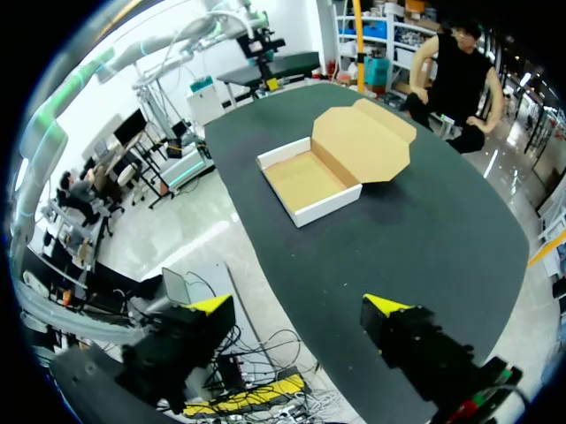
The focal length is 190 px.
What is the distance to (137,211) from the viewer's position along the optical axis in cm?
166.7

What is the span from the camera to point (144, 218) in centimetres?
157.2

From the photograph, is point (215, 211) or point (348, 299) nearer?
point (348, 299)

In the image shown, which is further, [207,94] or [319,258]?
[207,94]

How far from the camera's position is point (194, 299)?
3.129ft

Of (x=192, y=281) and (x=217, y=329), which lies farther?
(x=192, y=281)

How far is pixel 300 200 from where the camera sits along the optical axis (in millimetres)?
378

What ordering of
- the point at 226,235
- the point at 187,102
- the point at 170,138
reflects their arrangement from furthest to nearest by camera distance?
1. the point at 187,102
2. the point at 170,138
3. the point at 226,235

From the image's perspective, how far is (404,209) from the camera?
13.21 inches

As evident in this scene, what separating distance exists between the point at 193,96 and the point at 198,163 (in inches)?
57.11

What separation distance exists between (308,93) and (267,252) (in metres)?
0.773

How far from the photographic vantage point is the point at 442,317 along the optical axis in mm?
218

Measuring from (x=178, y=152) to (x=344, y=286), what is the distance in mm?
1806

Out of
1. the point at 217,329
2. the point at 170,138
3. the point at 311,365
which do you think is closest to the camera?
the point at 217,329

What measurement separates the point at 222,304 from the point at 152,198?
237.1 cm

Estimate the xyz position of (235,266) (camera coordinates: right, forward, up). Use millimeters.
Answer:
(-387, 1139, -259)

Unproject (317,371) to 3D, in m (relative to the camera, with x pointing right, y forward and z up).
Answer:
(0.119, 0.759, -0.774)

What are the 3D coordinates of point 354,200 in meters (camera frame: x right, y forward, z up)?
(0.119, 0.360, 0.052)

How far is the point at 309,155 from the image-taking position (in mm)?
448

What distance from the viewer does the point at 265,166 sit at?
43.3 cm

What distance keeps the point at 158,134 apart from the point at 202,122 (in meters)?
0.781

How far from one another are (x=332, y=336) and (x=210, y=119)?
10.751ft

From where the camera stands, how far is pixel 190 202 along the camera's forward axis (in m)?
1.529
